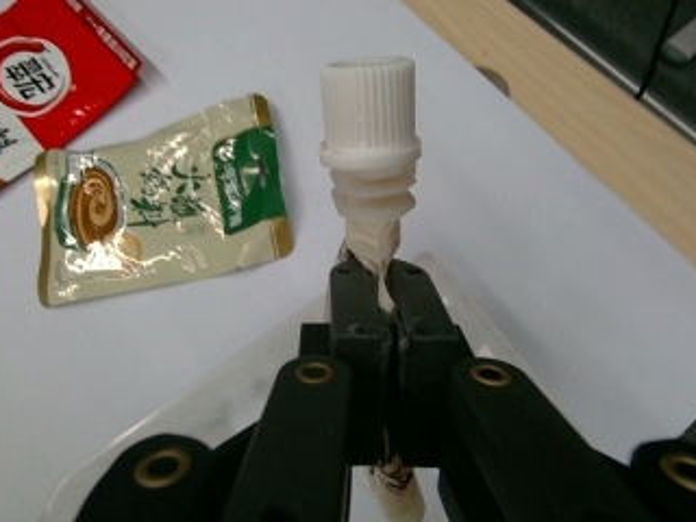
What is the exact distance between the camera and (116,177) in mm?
328

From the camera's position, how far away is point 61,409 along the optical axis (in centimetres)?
29.3

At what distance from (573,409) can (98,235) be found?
330mm

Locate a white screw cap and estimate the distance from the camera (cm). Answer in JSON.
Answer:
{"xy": [368, 96], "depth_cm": 8.7}

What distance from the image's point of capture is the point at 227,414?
28.9 cm

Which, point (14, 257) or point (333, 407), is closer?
point (333, 407)

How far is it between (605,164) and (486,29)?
154 mm

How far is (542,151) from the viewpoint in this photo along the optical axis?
1.137 ft

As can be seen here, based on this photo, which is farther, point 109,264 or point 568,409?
point 109,264

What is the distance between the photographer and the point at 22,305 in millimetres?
315

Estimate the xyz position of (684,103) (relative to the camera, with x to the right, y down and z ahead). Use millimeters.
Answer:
(833, -392, 1203)

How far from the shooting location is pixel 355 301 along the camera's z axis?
0.089 meters

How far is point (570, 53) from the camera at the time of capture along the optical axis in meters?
0.400

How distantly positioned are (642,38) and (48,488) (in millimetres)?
1535

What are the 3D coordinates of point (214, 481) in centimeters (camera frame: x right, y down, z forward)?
(-1.6, 2.6, 5.5)

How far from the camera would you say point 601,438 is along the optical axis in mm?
289

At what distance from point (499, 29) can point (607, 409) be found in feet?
1.029
